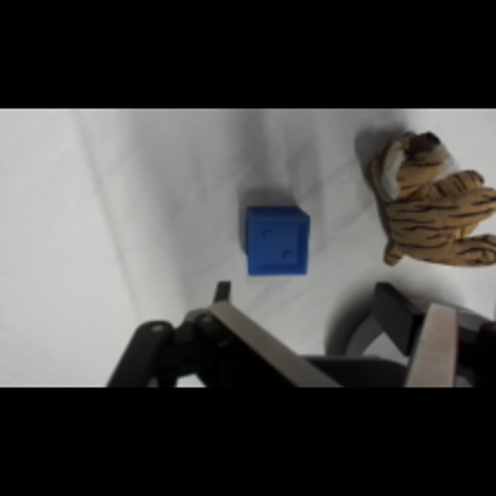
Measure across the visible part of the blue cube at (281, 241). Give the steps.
True span ≈ 5.5 cm
Endpoints: (246, 241), (306, 241)
Apparent span = 306 − 246 = 60 px
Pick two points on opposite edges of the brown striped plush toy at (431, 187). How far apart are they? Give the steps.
True span ≈ 11.6 cm
Endpoints: (431, 133), (431, 262)
Apparent span = 262 − 133 = 129 px
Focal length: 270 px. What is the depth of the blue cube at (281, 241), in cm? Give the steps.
Depth = focal length × true span ÷ apparent span = 270 × 5.5 ÷ 60 = 24.8 cm
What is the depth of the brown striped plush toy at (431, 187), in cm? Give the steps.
Depth = focal length × true span ÷ apparent span = 270 × 11.6 ÷ 129 = 24.3 cm
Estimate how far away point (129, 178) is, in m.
0.27
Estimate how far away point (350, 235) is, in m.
0.30
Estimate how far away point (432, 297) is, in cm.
32.2
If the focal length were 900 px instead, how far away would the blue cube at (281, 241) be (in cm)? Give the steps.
Depth = focal length × true span ÷ apparent span = 900 × 5.5 ÷ 60 = 82.5 cm
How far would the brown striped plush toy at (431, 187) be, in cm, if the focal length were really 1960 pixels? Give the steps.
Depth = focal length × true span ÷ apparent span = 1960 × 11.6 ÷ 129 = 176.2 cm
